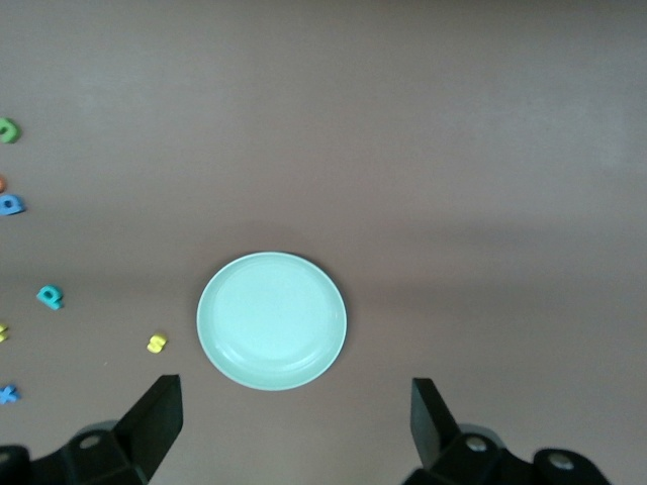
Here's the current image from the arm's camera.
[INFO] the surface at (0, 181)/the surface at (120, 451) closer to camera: surface at (120, 451)
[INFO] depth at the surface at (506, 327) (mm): 547
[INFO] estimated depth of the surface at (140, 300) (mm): 534
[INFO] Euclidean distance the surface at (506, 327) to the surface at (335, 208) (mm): 295
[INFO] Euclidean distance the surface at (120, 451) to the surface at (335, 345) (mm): 437
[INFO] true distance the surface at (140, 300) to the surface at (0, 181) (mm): 225
